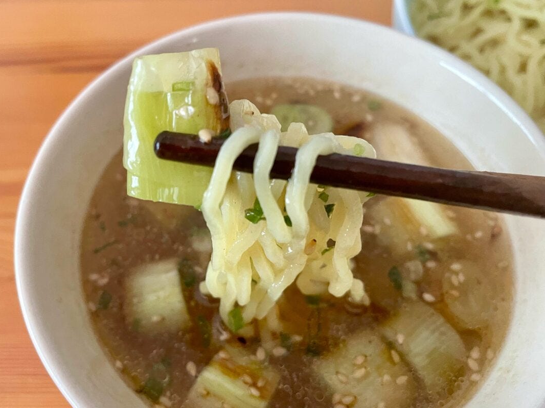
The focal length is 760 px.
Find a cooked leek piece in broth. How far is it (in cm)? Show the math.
Location: (171, 110)
Edge pixels: (155, 199), (185, 52)
Span in pixels = sqrt((185 - 155)^2 + (199 - 52)^2) = 150 px
True span: about 3.4 cm
Distance from the camera = focal length * true span / span in pixels = 760 * 3.4 / 150 = 17.2 cm
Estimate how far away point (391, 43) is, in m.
0.24
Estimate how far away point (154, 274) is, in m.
0.22
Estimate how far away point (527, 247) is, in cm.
22.4
